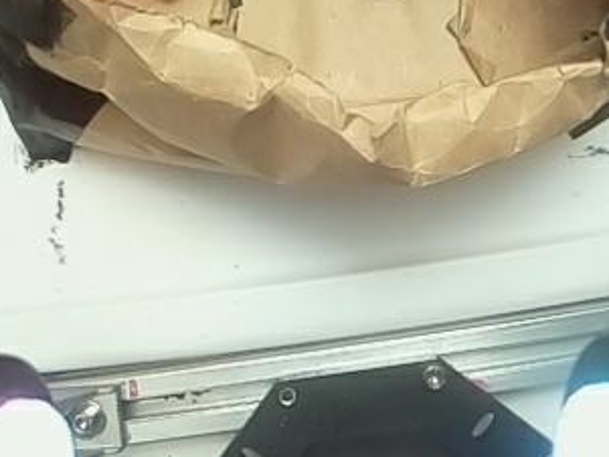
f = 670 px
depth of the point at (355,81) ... 29.1cm.
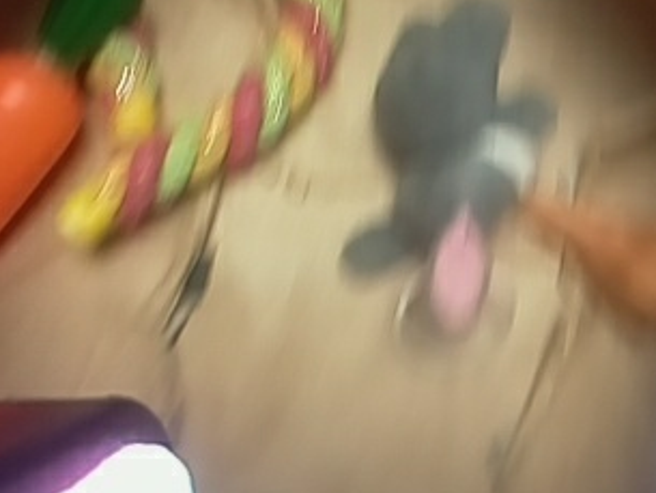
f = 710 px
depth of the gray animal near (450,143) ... 18.6cm.
